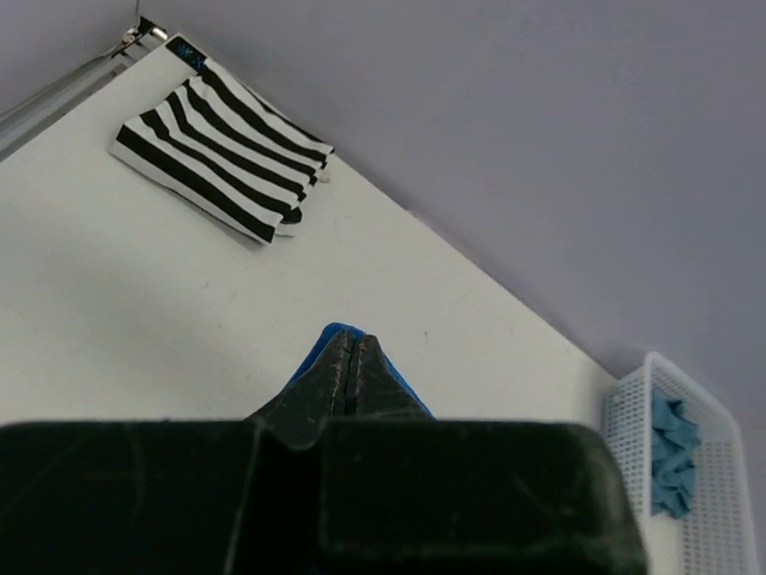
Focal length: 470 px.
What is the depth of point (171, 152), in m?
0.527
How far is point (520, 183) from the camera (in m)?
0.638
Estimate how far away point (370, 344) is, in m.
0.132
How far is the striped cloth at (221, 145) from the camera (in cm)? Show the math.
True size ≈ 19.3 cm
Edges: (159, 105), (303, 199)
Size in pixels = √((303 - 159)² + (199 - 105)²) = 172 px
Depth = focal length × true size / size in pixels = 470 × 19.3 / 172 = 52.7 cm
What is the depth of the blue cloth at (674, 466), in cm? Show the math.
True size ≈ 19.1 cm
Edges: (673, 516), (676, 400)
Size in pixels = √((676 - 673)² + (516 - 400)²) = 116 px
Depth = focal length × true size / size in pixels = 470 × 19.1 / 116 = 77.4 cm
